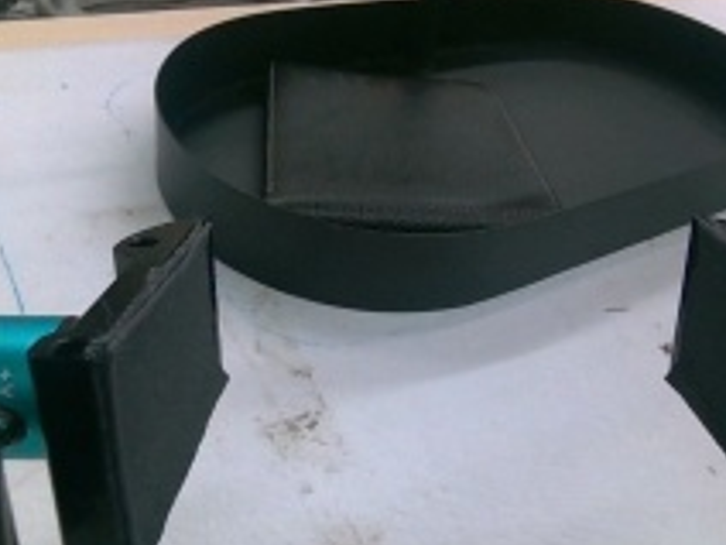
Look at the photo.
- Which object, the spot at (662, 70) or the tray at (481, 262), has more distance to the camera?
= spot at (662, 70)
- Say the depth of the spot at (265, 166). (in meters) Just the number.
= 0.265
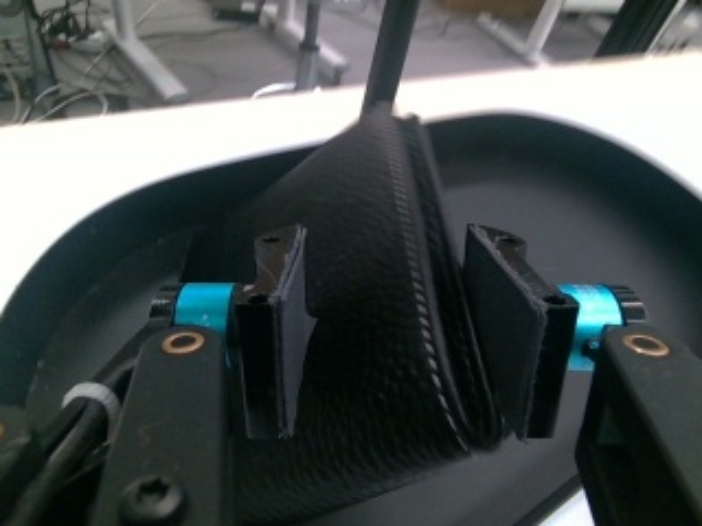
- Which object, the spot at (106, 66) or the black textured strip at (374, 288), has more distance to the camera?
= spot at (106, 66)
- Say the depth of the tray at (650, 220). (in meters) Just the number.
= 0.247
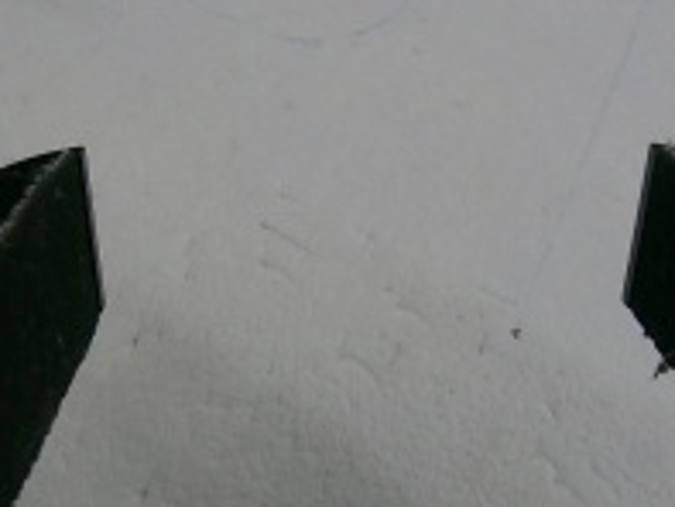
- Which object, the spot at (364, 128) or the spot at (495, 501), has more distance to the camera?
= spot at (364, 128)
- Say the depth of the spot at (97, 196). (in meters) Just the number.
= 0.177
